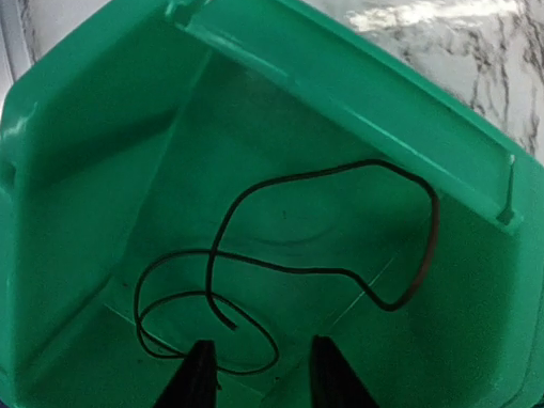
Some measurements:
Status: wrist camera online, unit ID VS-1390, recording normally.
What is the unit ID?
VS-1390
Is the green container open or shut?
Open
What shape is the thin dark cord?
Loosely looped and curved
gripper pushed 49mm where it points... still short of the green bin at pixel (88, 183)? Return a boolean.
False
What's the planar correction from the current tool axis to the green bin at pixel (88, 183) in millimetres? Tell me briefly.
Adjust 51mm to the left and 41mm up.
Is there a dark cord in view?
Yes, there is.
